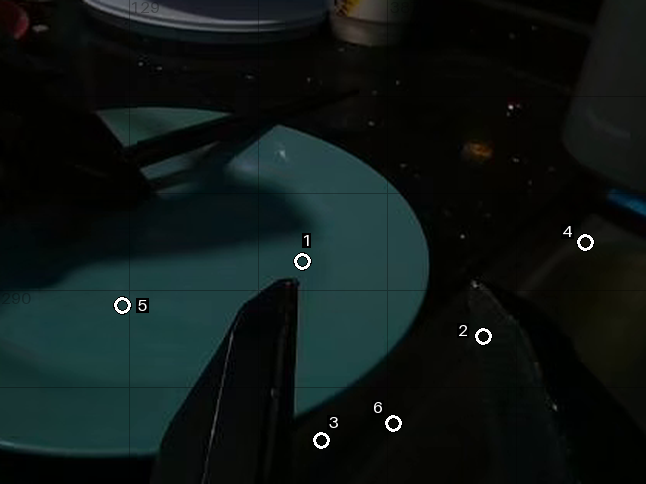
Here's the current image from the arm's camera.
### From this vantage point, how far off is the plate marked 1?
254 millimetres.

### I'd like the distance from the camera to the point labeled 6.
237 millimetres.

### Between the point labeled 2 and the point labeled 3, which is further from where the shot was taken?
The point labeled 3.

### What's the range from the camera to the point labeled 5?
226 millimetres.

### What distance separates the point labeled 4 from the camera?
373 millimetres.

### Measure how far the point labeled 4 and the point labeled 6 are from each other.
201 millimetres.

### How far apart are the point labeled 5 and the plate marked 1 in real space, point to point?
72 millimetres.

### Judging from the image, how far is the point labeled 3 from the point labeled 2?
120 millimetres.

